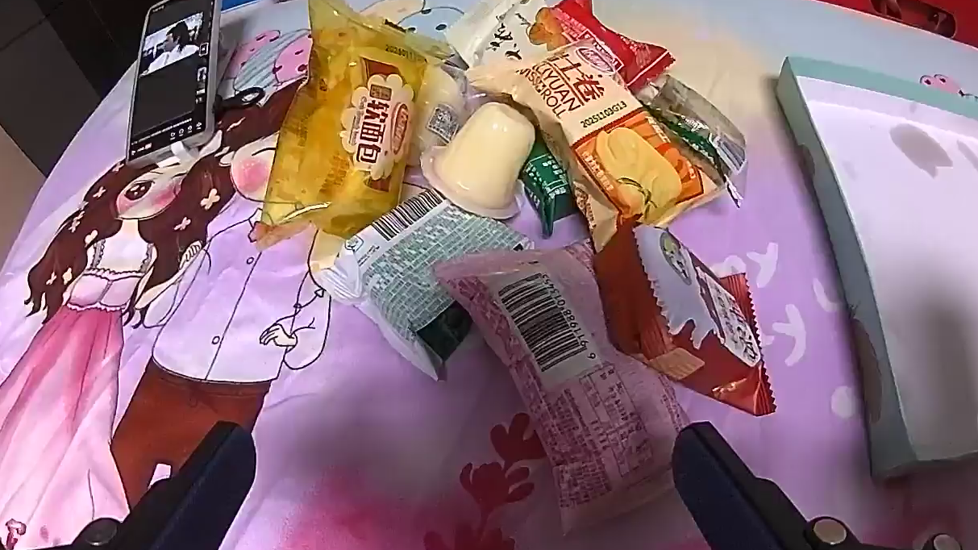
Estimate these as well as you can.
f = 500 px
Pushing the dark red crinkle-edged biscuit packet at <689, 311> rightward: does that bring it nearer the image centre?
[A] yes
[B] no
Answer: [B]
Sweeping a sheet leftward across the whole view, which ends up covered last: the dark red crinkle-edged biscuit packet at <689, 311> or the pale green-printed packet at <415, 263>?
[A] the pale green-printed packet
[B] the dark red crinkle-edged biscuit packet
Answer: [A]
